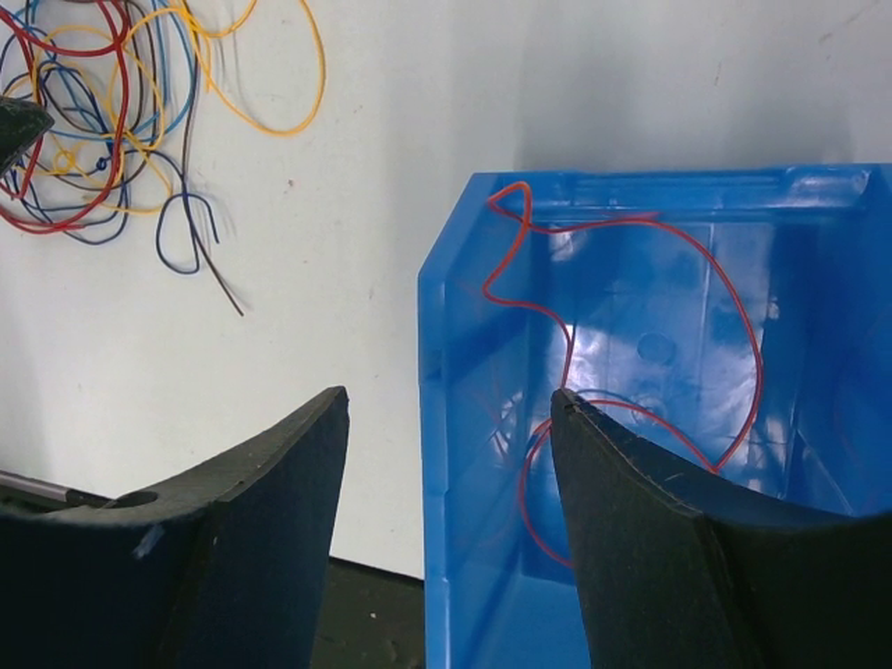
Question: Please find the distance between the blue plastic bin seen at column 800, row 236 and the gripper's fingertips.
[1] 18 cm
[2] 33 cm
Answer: 1

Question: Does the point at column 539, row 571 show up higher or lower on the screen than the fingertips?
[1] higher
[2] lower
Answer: 2

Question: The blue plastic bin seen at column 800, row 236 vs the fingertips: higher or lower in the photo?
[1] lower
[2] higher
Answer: 2

